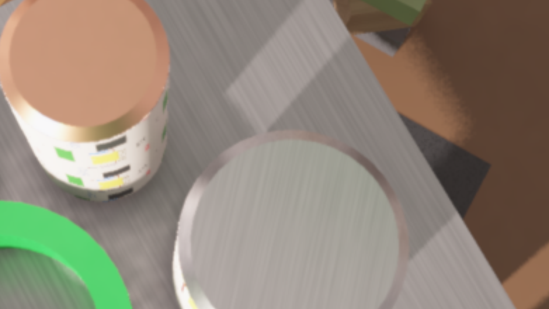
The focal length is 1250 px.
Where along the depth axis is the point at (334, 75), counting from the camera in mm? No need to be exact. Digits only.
523
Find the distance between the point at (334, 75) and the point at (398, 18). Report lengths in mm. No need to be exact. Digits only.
273
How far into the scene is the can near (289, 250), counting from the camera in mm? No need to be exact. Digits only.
397
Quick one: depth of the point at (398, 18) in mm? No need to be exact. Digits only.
786
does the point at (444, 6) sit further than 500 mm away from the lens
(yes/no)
yes
